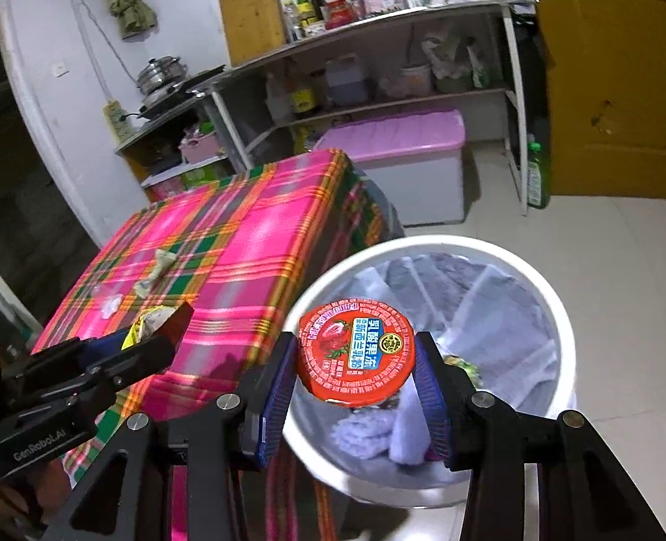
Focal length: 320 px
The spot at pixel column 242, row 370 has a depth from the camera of 23 centimeters.
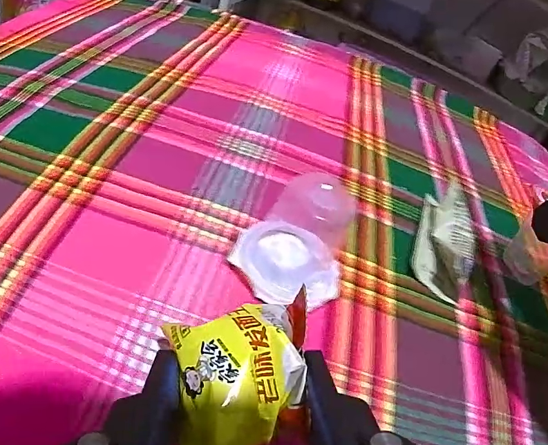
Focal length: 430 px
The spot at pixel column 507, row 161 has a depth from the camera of 35 centimeters.
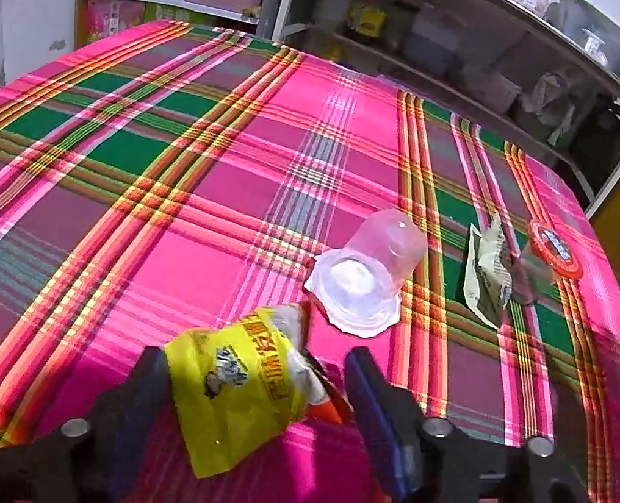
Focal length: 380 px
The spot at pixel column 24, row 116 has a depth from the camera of 18 centimeters.
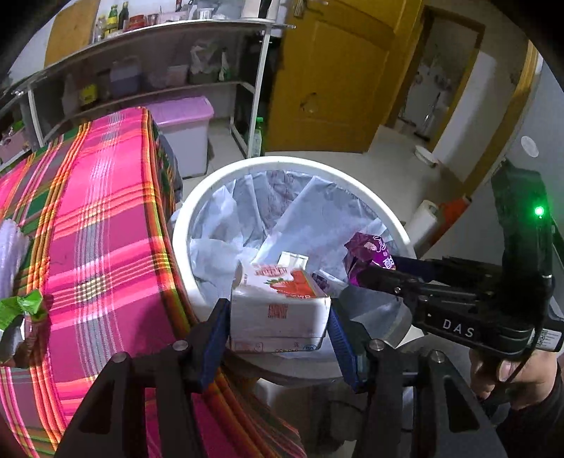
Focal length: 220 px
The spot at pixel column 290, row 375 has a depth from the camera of 12 centimeters.
